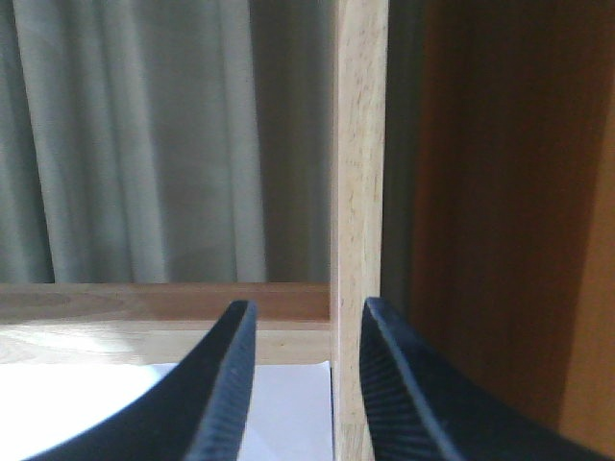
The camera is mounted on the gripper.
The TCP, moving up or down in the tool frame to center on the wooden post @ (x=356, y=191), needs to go 2 centimetres up.
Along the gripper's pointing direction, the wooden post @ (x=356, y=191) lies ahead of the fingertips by 5 centimetres.
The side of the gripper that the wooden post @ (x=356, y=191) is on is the right.
